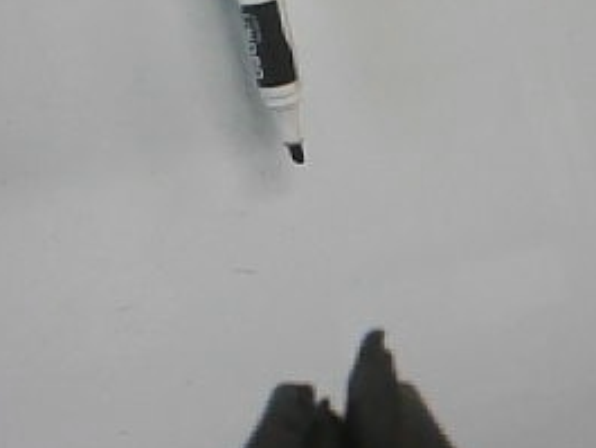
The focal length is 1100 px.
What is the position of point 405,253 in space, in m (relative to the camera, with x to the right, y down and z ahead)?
(0.043, 0.012, 0.433)

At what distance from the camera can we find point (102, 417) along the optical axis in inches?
17.47

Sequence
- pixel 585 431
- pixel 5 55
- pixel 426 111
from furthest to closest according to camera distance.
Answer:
pixel 585 431
pixel 426 111
pixel 5 55

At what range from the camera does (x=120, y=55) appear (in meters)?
0.386

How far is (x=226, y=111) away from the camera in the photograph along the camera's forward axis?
1.311 feet

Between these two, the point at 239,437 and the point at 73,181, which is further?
the point at 239,437

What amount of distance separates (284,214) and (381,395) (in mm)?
309

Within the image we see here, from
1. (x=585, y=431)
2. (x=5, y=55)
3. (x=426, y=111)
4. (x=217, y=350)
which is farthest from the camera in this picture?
(x=585, y=431)

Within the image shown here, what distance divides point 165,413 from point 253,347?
0.045 m

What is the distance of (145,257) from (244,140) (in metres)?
0.059

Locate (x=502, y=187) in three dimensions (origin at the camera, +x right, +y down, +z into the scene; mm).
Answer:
(80, -14, 427)

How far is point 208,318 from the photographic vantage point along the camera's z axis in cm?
43.3

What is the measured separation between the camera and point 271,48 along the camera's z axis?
366 mm

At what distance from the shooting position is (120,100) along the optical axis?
392 mm

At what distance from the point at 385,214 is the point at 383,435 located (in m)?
0.323

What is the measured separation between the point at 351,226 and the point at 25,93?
0.130 metres

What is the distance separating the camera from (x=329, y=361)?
44.9 cm

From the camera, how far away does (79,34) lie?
1.251ft

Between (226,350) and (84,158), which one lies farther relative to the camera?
(226,350)

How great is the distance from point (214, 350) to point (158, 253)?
0.158 ft

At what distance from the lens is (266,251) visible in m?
0.425

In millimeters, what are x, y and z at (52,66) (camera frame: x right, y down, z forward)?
(-84, -54, 384)
